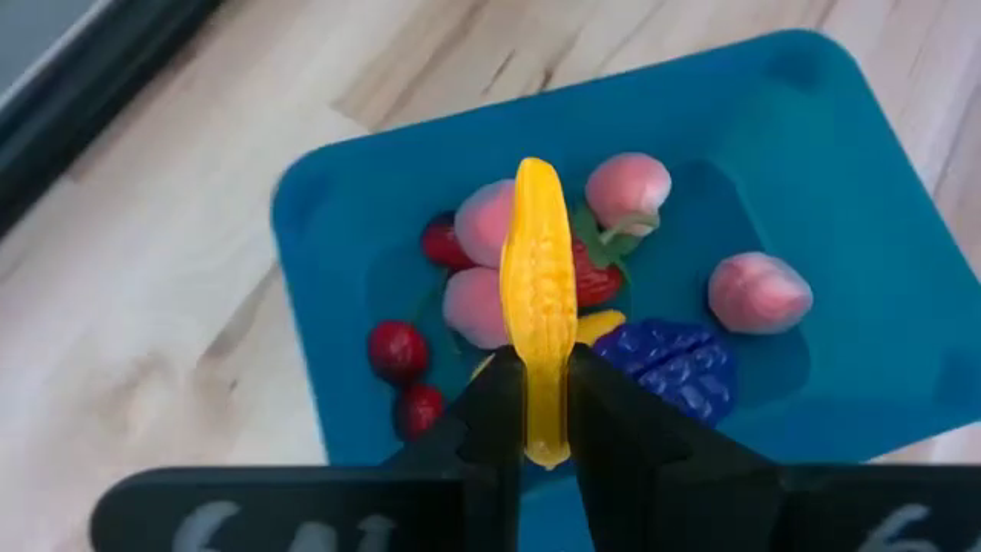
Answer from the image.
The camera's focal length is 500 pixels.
[request] What advance is still needed to bring the fingertips level with the open tupperware near (859, 261)?
[1] 70 millimeters
[2] 19 millimeters
[3] 36 millimeters
[reply] [1]
[request] Quick one: lateral offset from the jaws to the open tupperware near (859, 261)?
[1] right by 118 millimeters
[2] left by 118 millimeters
[reply] [1]
